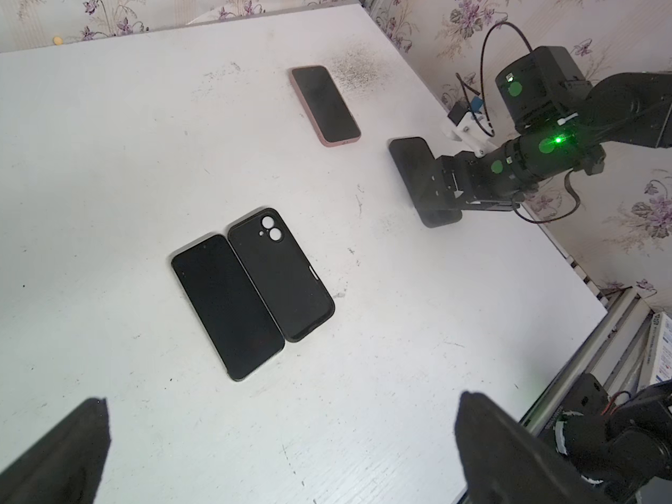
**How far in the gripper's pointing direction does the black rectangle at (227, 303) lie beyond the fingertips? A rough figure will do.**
Around 0.25 meters forward.

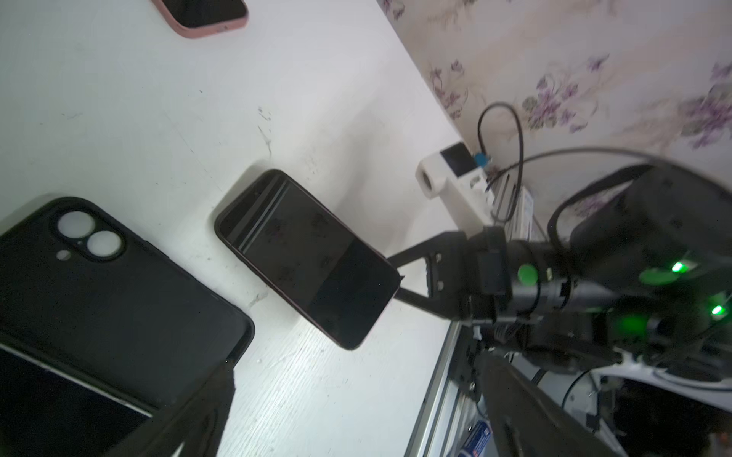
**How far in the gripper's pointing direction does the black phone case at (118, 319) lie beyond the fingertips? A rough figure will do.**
Around 0.06 meters forward.

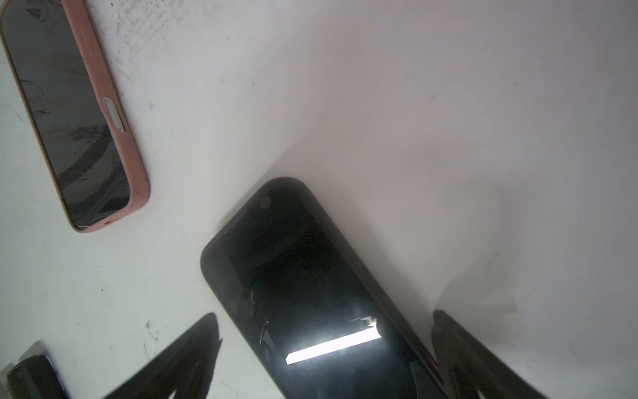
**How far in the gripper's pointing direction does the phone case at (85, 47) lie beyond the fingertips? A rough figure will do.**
Around 0.09 meters forward.

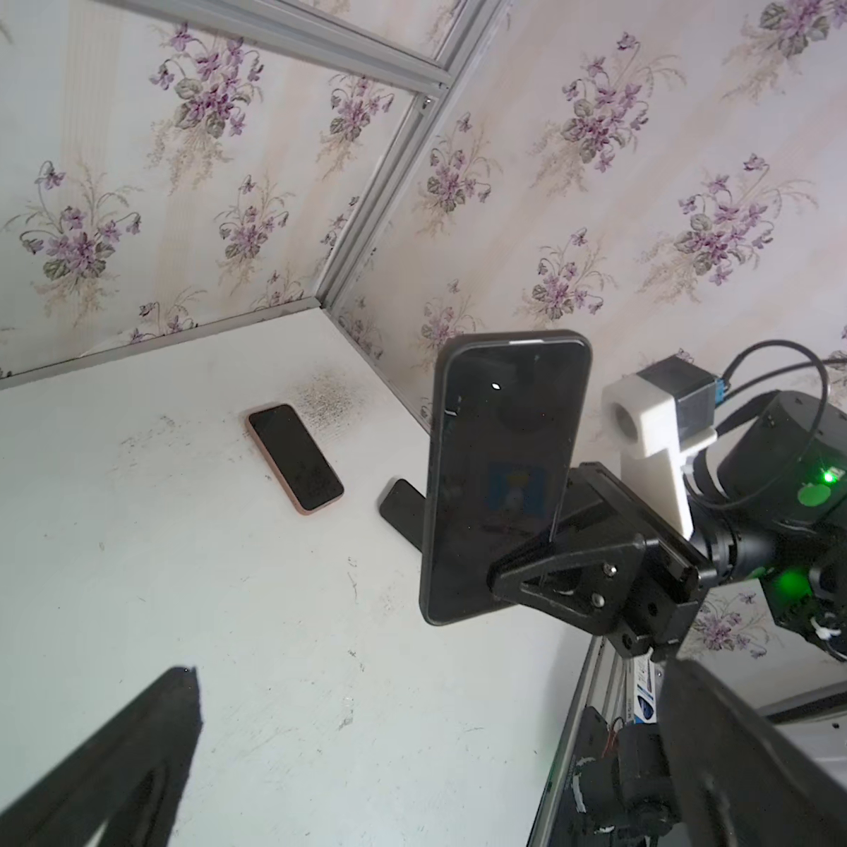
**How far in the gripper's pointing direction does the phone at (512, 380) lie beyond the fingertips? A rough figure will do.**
Around 0.13 meters forward.

